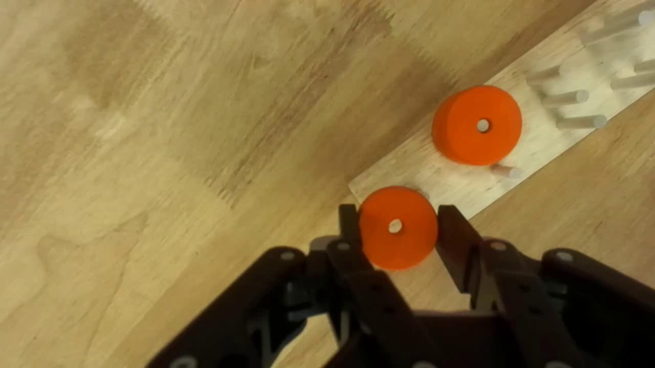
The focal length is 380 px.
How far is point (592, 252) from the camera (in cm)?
21.3
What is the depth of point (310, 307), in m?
0.119
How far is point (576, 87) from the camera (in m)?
0.196
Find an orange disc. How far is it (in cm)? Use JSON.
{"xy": [399, 251], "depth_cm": 15.7}
